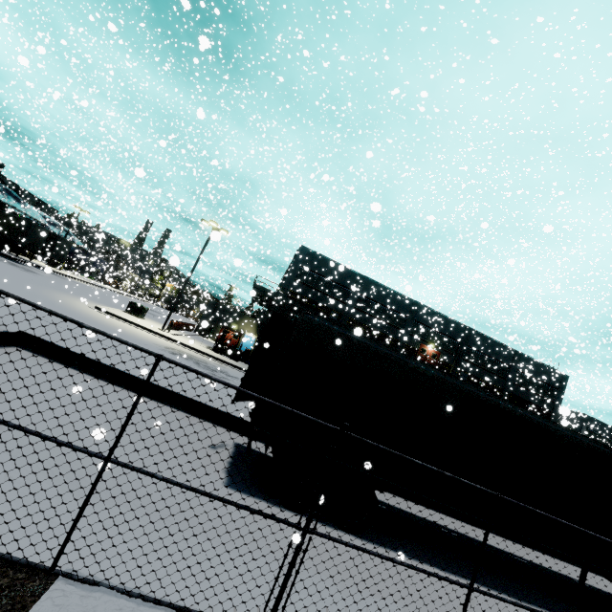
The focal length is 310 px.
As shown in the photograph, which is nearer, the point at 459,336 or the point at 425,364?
the point at 425,364

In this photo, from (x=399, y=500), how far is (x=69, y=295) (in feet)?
86.6

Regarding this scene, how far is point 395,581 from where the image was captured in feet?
18.2

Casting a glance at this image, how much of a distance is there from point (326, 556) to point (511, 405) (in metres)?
5.41

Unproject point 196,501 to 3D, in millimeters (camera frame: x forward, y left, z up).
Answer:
(5324, 1905, -3403)

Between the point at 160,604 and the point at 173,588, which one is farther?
the point at 173,588

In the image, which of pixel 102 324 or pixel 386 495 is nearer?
pixel 386 495

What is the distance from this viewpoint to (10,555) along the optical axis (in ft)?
8.68

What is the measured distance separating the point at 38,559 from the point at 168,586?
1.22m

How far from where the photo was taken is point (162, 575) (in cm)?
319

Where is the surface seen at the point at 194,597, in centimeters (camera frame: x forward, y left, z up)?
(311, 113, -296)

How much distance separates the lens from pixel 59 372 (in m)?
8.38

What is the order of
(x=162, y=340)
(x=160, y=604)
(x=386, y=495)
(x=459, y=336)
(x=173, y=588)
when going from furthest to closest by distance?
(x=459, y=336) > (x=162, y=340) > (x=386, y=495) > (x=173, y=588) > (x=160, y=604)

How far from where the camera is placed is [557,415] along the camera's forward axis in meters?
41.3

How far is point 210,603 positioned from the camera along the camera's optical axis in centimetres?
312

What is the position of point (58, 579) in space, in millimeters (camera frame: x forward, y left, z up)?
(2658, 2147, -2380)

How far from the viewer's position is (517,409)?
7438 millimetres

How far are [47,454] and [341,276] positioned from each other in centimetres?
3463

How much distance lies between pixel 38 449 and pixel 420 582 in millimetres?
7105

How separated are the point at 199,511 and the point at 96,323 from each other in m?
15.5

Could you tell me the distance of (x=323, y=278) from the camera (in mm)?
37438

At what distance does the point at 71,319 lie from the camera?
2898 mm

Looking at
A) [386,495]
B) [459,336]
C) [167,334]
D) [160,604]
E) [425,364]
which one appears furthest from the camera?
[459,336]
